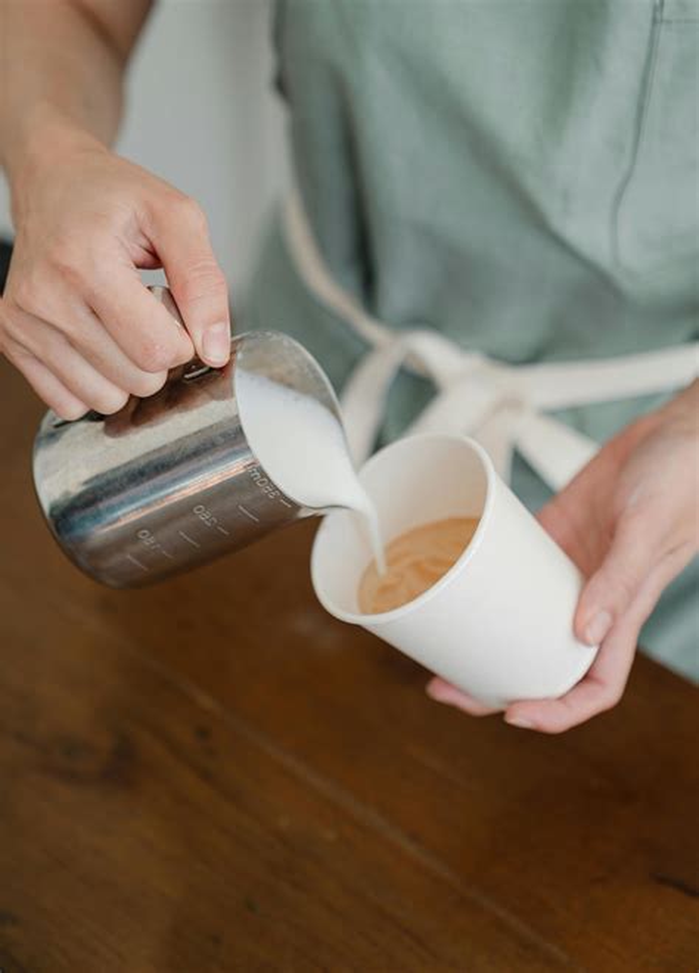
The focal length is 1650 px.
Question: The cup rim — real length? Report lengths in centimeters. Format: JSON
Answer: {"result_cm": 7.8}

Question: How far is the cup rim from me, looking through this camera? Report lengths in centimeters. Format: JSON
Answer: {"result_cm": 58.2}

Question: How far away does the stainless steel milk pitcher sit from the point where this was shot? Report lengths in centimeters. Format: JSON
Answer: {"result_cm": 59.4}

